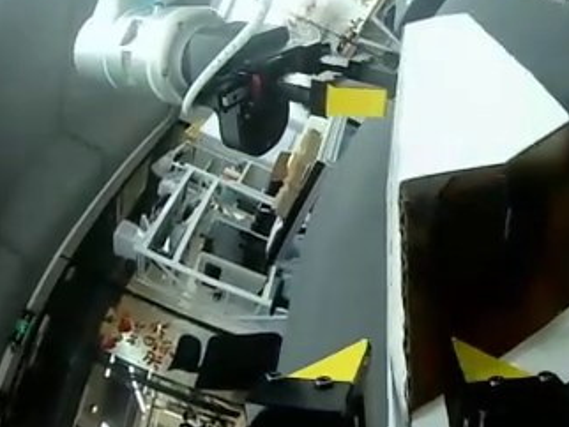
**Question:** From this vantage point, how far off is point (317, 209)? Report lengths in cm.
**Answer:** around 92 cm

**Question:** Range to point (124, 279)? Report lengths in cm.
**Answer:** around 324 cm

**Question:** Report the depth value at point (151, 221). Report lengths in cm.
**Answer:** around 330 cm

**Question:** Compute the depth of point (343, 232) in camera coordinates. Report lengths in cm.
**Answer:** around 59 cm

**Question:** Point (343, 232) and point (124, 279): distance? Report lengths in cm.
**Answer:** around 316 cm

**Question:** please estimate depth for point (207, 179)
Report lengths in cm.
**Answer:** around 364 cm

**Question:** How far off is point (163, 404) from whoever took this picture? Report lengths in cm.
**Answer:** around 433 cm

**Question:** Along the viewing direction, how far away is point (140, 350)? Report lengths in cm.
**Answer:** around 292 cm

